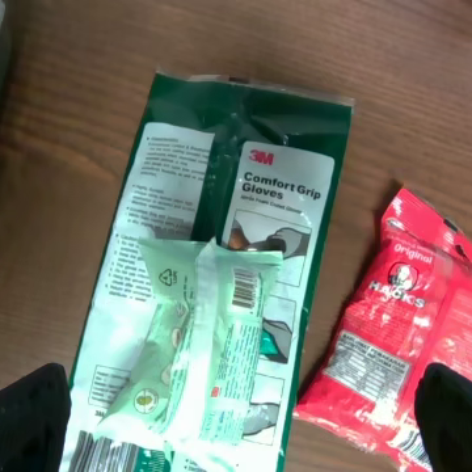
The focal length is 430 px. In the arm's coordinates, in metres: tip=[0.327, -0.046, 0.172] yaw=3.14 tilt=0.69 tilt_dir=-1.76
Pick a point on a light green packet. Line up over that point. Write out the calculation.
Light green packet: pixel (181, 404)
Going straight down, the gripper lands at: (197, 355)
Gap right in the picture: about -0.007 m
Gap up in the picture: about -0.025 m
Picture right, in the arm's axes = (cos(yaw), sin(yaw)) = (cos(3.14), sin(3.14)) = (-1.000, 0.002)
Picture up, in the arm's axes = (-sin(yaw), cos(yaw)) = (-0.002, -1.000)
Move = gap right * picture right + gap up * picture up = -0.007 * (-1.000, 0.002) + (-0.025) * (-0.002, -1.000) = (0.007, 0.025) m
New position = tip + move = (0.327, -0.046) + (0.007, 0.025) = (0.334, -0.021) m
Length of the move = sqrt(0.007^2 + 0.025^2) = 0.026 m
Already lined up (within 0.02 m)? 0.026 >= 0.02, so no
